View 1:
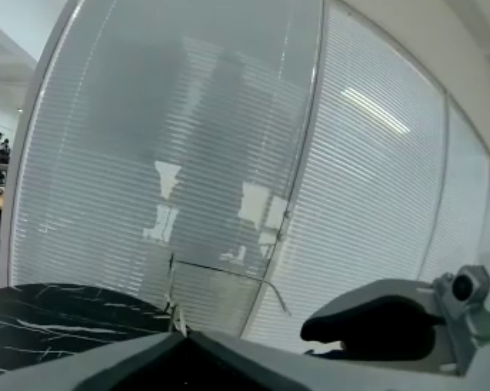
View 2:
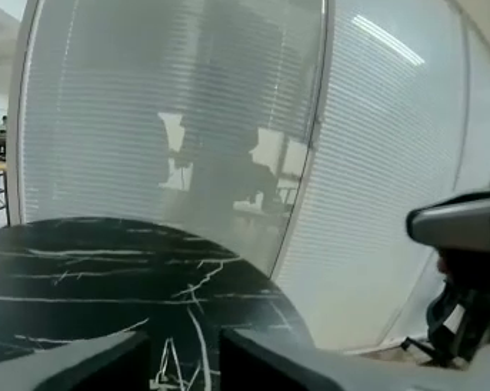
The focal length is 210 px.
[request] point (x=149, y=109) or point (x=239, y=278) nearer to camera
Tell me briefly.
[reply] Point (x=239, y=278), I think.
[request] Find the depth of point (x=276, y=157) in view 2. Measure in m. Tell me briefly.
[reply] It's roughly 0.804 m from the lens.
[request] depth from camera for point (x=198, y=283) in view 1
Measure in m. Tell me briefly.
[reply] It's 0.784 m away.
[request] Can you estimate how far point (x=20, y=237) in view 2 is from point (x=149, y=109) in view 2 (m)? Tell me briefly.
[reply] I get 0.553 m.
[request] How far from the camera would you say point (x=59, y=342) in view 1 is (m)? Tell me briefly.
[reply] Approximately 0.309 m.
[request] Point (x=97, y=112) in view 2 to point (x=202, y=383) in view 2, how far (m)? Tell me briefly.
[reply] Roughly 0.798 m.
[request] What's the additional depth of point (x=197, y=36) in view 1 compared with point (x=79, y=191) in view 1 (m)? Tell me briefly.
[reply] Point (x=197, y=36) in view 1 is farther by 0.146 m.
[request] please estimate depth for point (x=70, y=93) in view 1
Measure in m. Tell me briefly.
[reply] Roughly 0.630 m.
